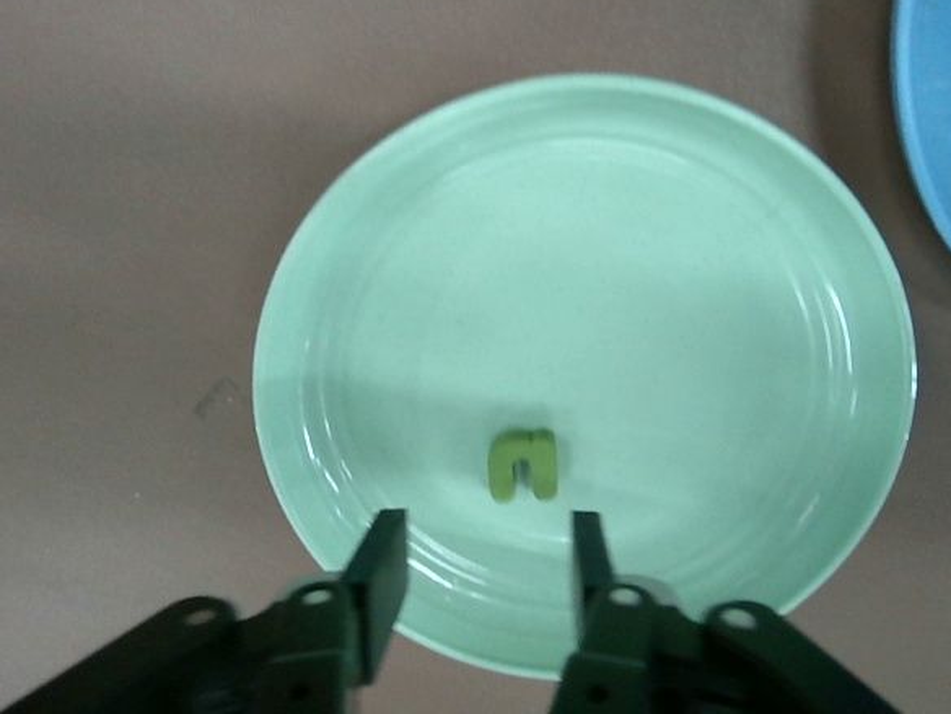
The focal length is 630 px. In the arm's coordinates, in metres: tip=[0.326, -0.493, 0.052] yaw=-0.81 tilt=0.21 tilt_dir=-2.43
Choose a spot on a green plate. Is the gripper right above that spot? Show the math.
Green plate: pixel (652, 224)
Going straight down, the gripper lands at: (496, 473)
Error right in the image ≈ 0.050 m
Error up in the image ≈ 0.081 m
Image right, in the arm's axes = (cos(yaw), sin(yaw)) = (cos(-0.81), sin(-0.81)) = (0.689, -0.724)
Image up, in the arm's axes = (-sin(yaw), cos(yaw)) = (0.724, 0.689)
Move = error right × image right + error up × image up = 0.050 × (0.689, -0.724) + 0.081 × (0.724, 0.689) = (0.093, 0.020) m
New position = tip + move = (0.326, -0.493) + (0.093, 0.020) = (0.419, -0.473) m
Distance to move = √(0.093² + 0.020²) = 0.095 m
Lined up (within 0.02 m)? 0.095 ≥ 0.02, so no
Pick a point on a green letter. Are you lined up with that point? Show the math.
Green letter: pixel (521, 445)
Going straight down, the gripper lands at: (496, 473)
Error right in the image ≈ 0.008 m
Error up in the image ≈ 0.010 m
Image right, in the arm's axes = (cos(yaw), sin(yaw)) = (cos(-0.81), sin(-0.81)) = (0.689, -0.724)
Image up, in the arm's axes = (-sin(yaw), cos(yaw)) = (0.724, 0.689)
Move = error right × image right + error up × image up = 0.008 × (0.689, -0.724) + 0.010 × (0.724, 0.689) = (0.013, 0.001) m
New position = tip + move = (0.326, -0.493) + (0.013, 0.001) = (0.339, -0.492) m
Distance to move = √(0.013² + 0.001²) = 0.013 m
Lined up (within 0.02 m)? 0.013 < 0.02, so yes
